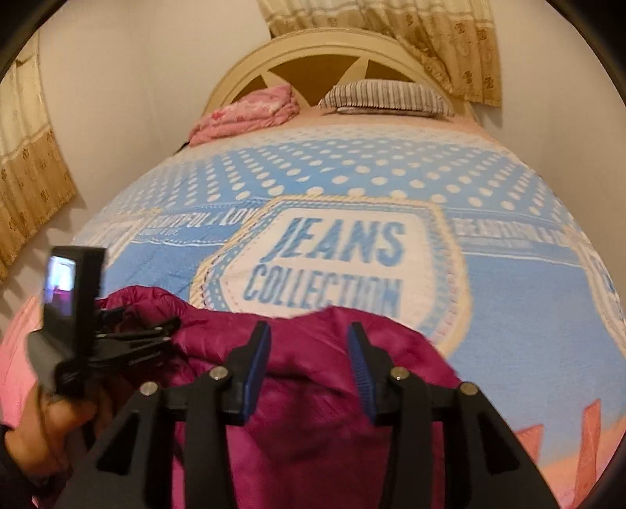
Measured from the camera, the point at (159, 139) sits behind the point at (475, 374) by one hundred fifty centimetres.
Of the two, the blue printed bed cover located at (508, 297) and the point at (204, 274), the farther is the point at (204, 274).
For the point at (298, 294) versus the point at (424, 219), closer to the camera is the point at (298, 294).
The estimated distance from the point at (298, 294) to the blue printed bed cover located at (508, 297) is twenty-five centimetres.
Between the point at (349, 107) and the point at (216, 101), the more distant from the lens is the point at (216, 101).
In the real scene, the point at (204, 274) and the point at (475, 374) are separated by thirty-three centimetres, point to point.
